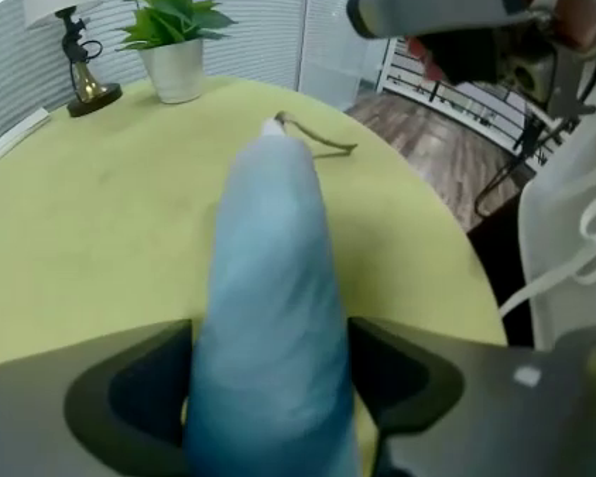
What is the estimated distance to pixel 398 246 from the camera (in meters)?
0.171

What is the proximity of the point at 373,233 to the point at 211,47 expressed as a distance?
935mm

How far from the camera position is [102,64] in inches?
13.44

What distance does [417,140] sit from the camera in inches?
74.62

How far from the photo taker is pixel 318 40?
41.10 inches

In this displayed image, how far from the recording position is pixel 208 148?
0.211 meters

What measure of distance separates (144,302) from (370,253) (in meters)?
0.163

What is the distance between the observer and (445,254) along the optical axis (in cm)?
17.4

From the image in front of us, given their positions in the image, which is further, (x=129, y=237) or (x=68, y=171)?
(x=68, y=171)

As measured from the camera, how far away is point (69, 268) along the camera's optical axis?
0.369 feet

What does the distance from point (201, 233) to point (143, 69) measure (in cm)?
76.5

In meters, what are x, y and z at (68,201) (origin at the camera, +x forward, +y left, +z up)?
(0.145, 0.237, 0.033)

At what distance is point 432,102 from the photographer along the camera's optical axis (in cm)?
262.8

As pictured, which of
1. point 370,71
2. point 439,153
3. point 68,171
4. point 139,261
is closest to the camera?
point 139,261

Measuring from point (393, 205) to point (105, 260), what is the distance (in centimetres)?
25.3

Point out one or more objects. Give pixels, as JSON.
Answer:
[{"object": "umbrella", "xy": [267, 278]}]

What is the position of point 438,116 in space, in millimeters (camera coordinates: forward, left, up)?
(2551, -2080, 1676)

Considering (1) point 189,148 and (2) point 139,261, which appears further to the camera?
(1) point 189,148
